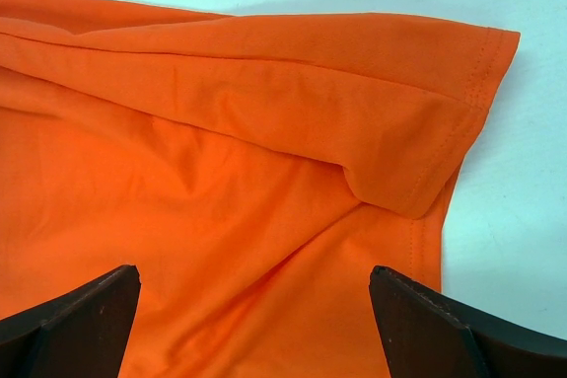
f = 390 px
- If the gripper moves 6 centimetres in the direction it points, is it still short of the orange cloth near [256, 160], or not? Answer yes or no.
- yes
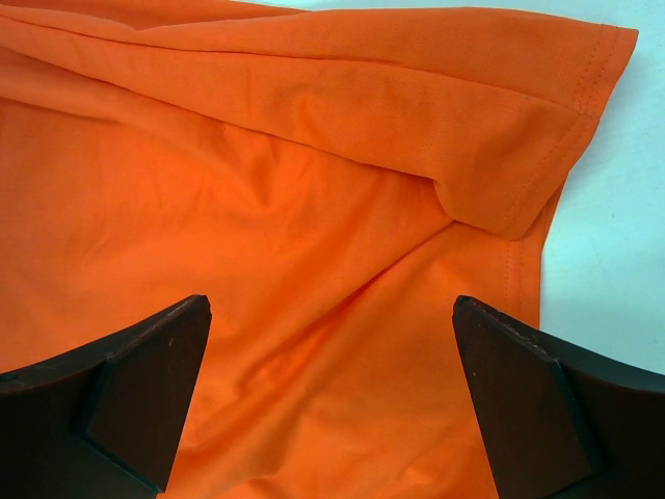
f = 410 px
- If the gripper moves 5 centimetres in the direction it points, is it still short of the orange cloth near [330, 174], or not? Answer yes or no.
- yes
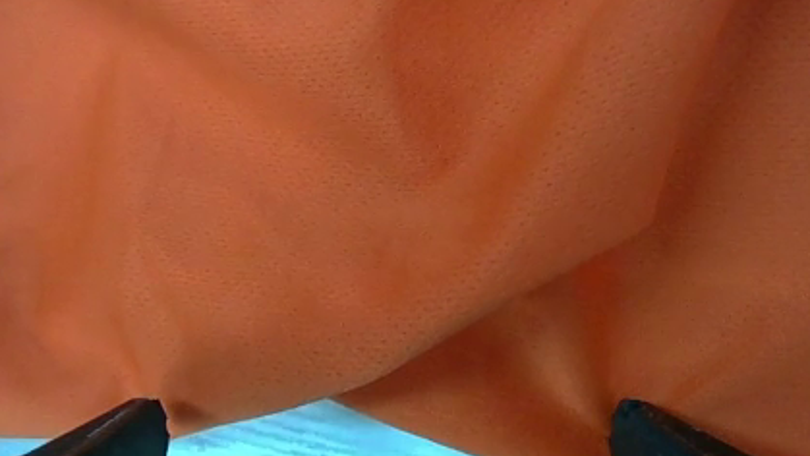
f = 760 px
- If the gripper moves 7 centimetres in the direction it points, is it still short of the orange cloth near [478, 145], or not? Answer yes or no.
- no
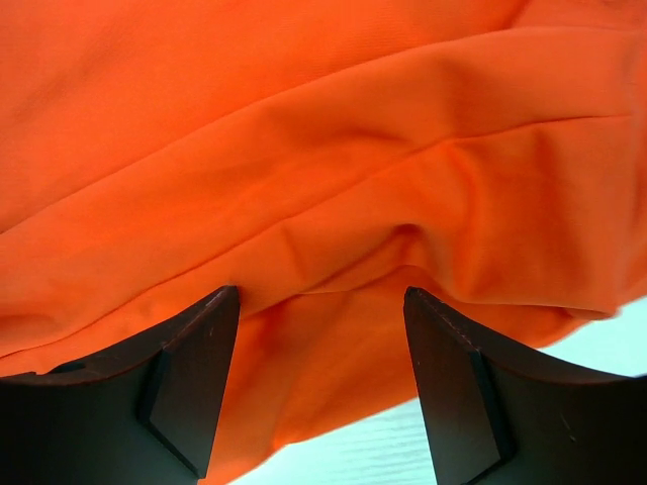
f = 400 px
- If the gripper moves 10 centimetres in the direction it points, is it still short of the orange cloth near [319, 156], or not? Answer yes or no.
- no
